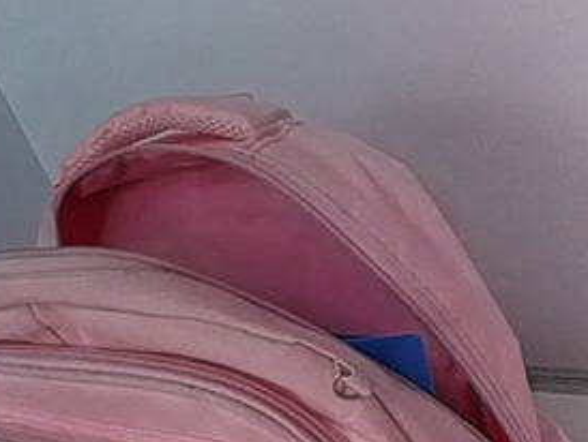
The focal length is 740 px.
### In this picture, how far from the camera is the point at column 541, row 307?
approx. 688 mm

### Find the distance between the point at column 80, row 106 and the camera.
approx. 885 mm

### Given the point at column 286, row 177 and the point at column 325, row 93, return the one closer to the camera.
the point at column 286, row 177

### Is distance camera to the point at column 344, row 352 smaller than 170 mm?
no

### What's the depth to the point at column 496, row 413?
approx. 311 mm

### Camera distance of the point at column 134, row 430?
approx. 285 mm

